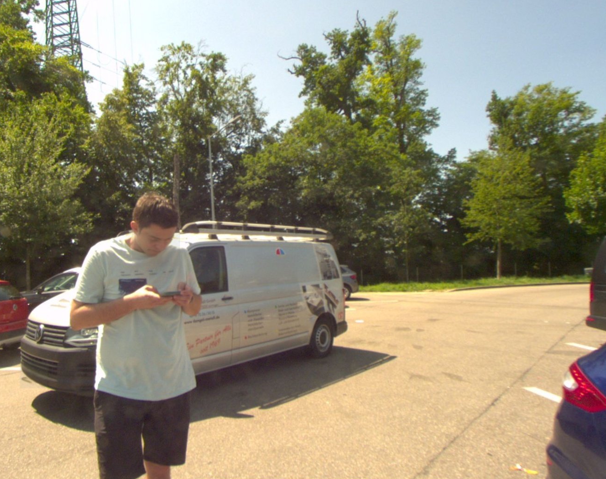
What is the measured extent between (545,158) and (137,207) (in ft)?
112

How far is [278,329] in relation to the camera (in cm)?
588

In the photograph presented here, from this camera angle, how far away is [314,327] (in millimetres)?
6607

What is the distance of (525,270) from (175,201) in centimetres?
3147

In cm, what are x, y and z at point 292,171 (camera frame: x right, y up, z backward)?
(-106, 488, -3174)

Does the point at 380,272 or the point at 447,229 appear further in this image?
the point at 447,229

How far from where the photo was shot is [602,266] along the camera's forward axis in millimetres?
8185

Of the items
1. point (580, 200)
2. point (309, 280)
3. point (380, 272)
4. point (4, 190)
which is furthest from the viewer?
point (380, 272)

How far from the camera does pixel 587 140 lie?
50033 mm

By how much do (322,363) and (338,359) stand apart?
29.1 inches

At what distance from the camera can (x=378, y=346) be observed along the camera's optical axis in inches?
343

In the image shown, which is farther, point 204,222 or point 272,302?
point 204,222

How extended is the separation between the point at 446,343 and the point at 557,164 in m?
41.9

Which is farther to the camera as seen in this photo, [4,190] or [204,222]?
[204,222]

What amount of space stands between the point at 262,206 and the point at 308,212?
3.59m

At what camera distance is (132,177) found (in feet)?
80.6

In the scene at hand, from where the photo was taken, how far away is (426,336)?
32.4 feet

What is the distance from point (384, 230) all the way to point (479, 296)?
11315 millimetres

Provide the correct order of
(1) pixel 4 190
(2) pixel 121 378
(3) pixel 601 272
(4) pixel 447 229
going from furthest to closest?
(4) pixel 447 229 > (1) pixel 4 190 > (3) pixel 601 272 > (2) pixel 121 378

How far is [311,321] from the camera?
657 centimetres

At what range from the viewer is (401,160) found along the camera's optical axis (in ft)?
109

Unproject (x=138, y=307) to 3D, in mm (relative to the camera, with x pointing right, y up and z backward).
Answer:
(-744, -306, -1777)

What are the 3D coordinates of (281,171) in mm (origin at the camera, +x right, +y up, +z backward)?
(-1760, 4738, -30243)
